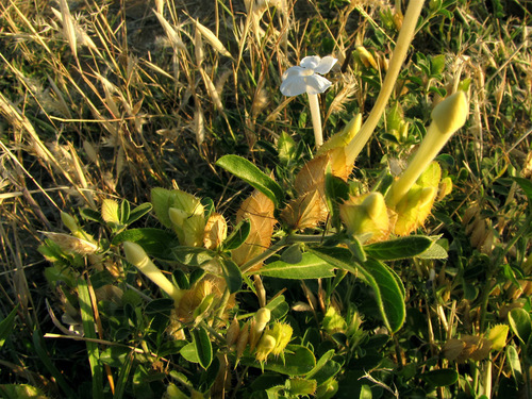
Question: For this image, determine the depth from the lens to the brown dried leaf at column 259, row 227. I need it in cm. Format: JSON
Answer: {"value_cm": 26.6}

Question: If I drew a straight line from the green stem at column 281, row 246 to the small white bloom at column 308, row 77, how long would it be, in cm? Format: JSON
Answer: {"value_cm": 8.8}

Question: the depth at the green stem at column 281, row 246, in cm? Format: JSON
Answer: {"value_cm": 25.2}

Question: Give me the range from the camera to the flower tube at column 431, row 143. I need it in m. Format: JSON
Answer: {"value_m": 0.224}

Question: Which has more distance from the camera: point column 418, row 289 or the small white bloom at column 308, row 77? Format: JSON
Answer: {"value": "point column 418, row 289"}

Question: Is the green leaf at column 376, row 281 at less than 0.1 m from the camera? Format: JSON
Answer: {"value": false}

